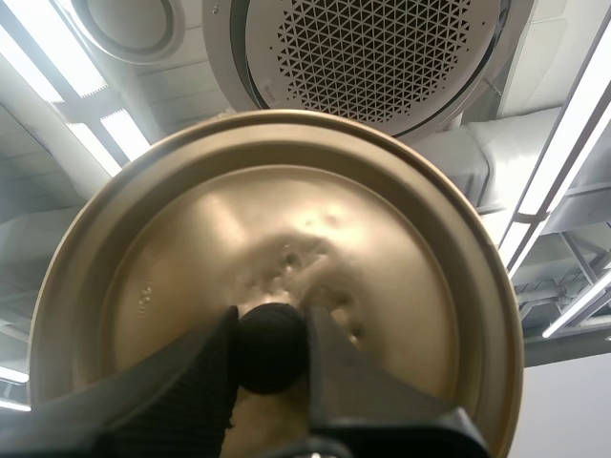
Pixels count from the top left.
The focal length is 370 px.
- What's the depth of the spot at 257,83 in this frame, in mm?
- 1140 mm from the camera.
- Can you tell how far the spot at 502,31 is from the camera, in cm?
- About 115.0 cm.
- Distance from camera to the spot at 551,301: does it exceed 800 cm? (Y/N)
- N.
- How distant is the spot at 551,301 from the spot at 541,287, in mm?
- It's about 187 mm.
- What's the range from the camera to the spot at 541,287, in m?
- 4.093 m, roughly.
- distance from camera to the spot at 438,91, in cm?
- It's about 124.3 cm away.
